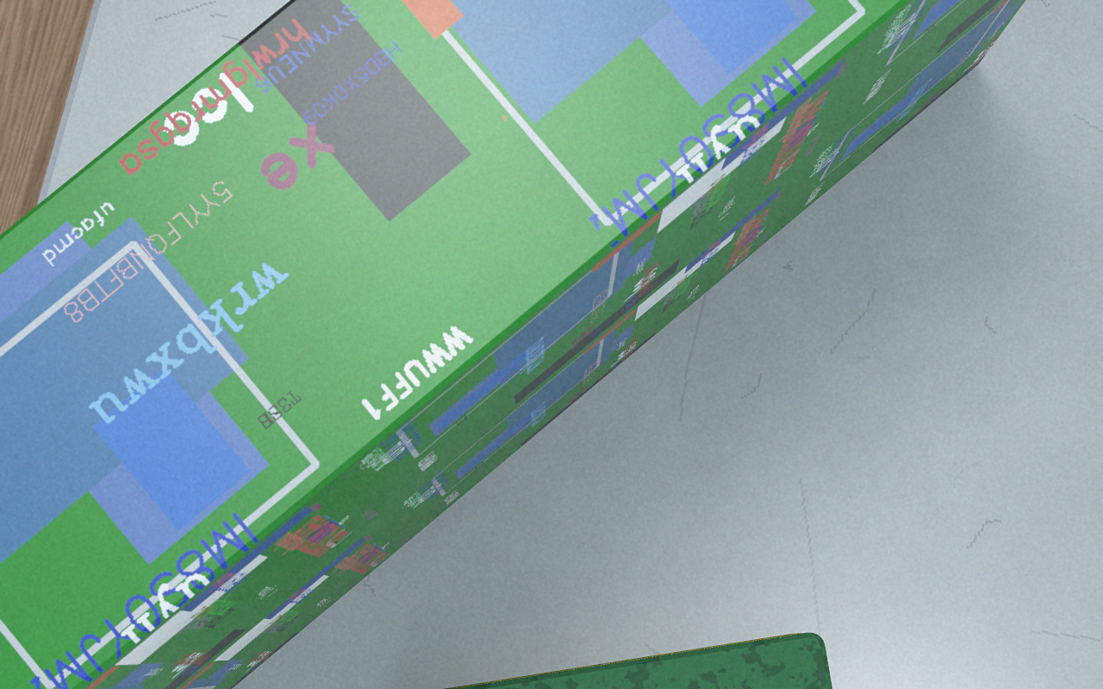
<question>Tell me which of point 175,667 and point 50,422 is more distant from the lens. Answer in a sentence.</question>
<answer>Of the two, point 175,667 and point 50,422, the farther is point 175,667.</answer>
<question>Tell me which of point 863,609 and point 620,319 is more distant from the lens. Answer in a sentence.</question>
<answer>Of the two, point 863,609 and point 620,319, the farther is point 863,609.</answer>
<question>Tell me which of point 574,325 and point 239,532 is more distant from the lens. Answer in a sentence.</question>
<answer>Of the two, point 574,325 and point 239,532, the farther is point 574,325.</answer>
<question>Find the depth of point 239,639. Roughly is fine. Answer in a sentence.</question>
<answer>Seen from the camera, point 239,639 lies at a depth of 45 cm.</answer>
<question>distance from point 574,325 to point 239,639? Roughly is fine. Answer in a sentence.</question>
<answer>The vector from point 574,325 to point 239,639 has a length of 10 cm.</answer>
